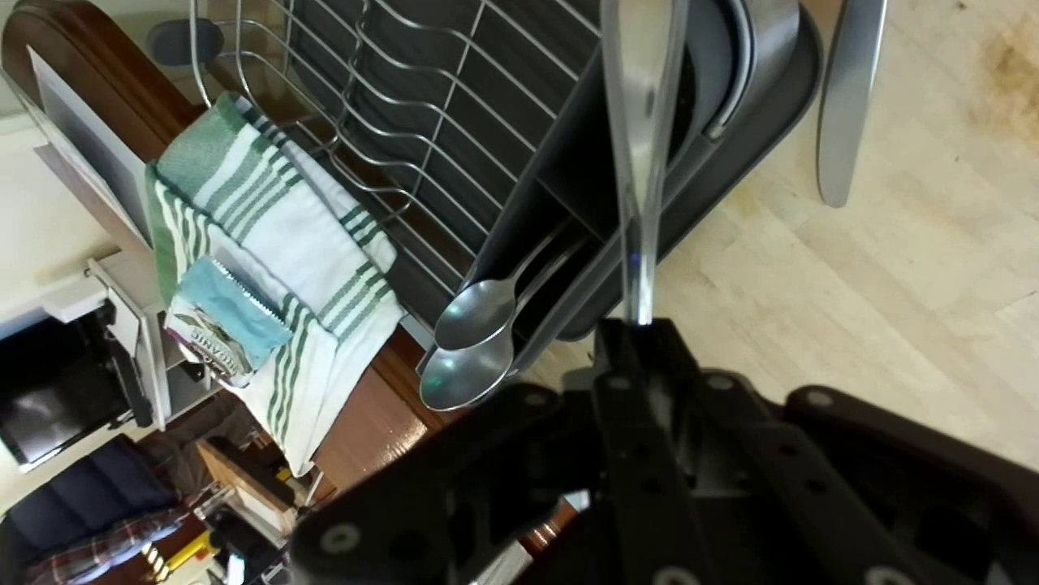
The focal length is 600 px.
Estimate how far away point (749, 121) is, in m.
0.312
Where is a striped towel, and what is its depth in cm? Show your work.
Location: (250, 208)
Edges: (177, 138), (358, 378)
Size in pixels = √((358 - 177)² + (378 - 138)²) = 301 px
Physical size ≈ 23.7 cm
Distance from the camera = focal length · physical size / size in pixels = 600 · 23.7 / 301 = 47.2 cm
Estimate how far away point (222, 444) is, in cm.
234.9
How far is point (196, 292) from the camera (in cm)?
44.4
